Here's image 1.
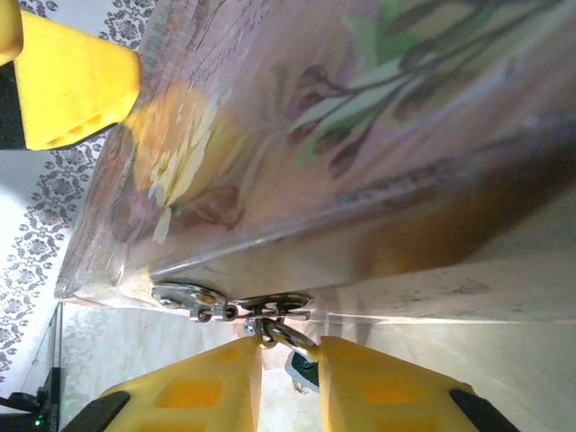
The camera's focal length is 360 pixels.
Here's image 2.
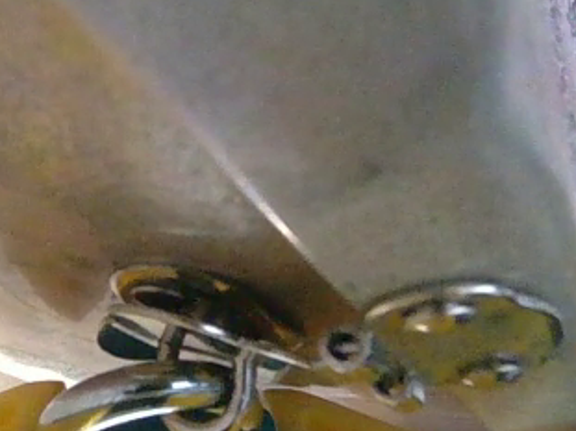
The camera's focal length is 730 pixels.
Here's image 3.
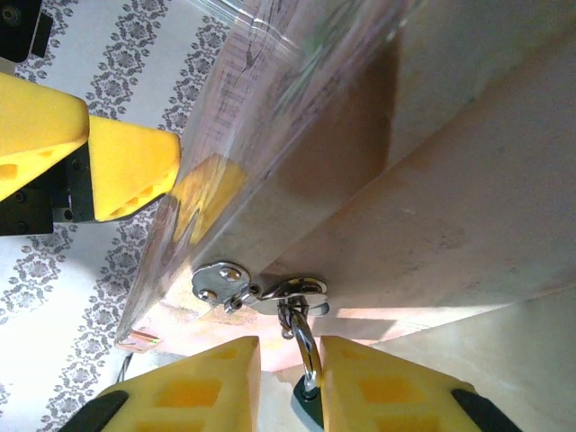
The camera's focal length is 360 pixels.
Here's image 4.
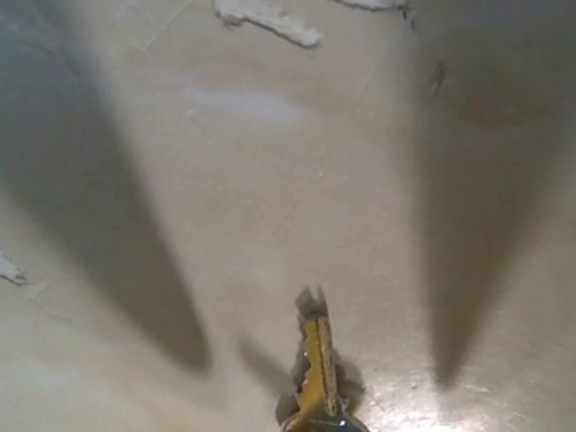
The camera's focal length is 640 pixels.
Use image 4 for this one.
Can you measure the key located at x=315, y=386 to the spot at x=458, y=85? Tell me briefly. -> roughly 45 mm
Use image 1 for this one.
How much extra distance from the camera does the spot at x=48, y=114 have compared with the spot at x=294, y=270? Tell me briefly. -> Looks like 85 mm.
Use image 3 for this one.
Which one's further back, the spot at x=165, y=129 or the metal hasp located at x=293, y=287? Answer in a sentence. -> The more distant is the spot at x=165, y=129.
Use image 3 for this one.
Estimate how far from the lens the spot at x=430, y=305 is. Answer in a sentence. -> I'd estimate 103 mm.
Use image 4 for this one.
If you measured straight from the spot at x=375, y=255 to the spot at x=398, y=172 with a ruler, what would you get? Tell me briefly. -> About 11 mm, straight-line.
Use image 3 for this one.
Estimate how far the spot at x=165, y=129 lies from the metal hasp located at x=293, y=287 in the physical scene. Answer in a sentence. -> It comes to 685 mm.
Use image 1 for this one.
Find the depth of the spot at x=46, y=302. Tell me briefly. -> Maybe 664 mm.
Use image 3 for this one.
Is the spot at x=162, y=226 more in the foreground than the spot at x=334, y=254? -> No
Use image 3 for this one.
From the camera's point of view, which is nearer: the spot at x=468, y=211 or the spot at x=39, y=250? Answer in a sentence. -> The spot at x=468, y=211 is closer.
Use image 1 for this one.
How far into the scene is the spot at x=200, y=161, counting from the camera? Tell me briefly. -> 70 mm from the camera.
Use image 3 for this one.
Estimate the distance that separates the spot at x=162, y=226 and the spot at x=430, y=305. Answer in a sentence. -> It comes to 117 mm.
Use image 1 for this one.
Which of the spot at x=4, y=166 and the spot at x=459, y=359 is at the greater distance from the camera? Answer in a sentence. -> The spot at x=4, y=166 is deeper.
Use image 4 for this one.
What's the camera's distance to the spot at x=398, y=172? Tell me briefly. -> Estimated at 69 mm.
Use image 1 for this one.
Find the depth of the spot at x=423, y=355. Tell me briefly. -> 108 mm.
